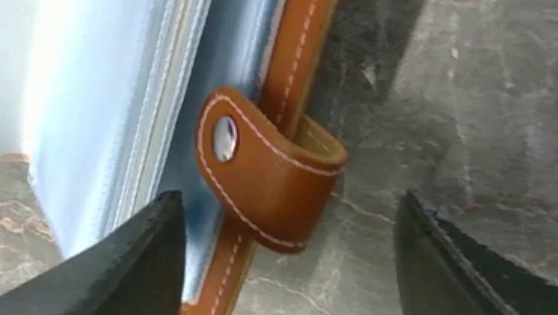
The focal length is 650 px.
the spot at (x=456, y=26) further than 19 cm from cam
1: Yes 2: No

2

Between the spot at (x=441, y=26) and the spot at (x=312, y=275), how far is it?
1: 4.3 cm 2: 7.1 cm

2

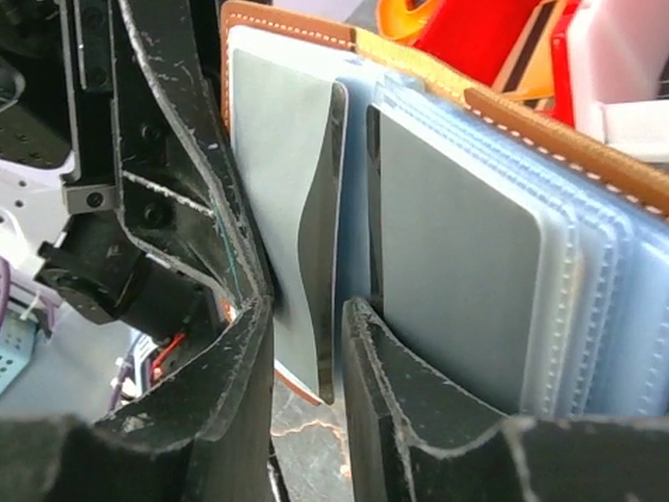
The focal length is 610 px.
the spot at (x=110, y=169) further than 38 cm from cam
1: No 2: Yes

1

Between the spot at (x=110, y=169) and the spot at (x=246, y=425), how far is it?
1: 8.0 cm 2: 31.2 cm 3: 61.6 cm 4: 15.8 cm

4

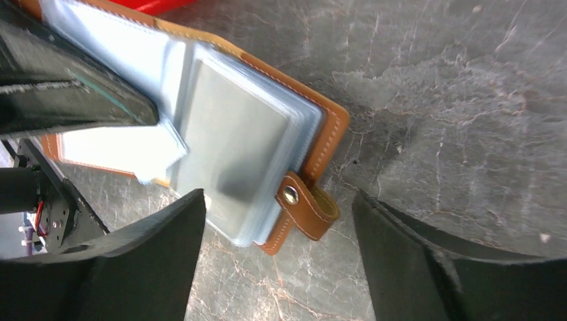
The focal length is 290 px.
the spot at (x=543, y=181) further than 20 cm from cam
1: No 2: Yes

1

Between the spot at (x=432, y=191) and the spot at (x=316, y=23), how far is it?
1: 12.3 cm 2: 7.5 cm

1

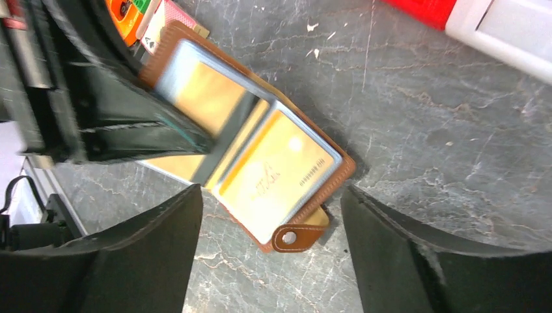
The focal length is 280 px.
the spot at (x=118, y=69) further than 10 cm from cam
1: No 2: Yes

2

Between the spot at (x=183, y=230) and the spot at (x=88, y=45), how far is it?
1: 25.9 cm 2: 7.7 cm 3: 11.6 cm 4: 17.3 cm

3

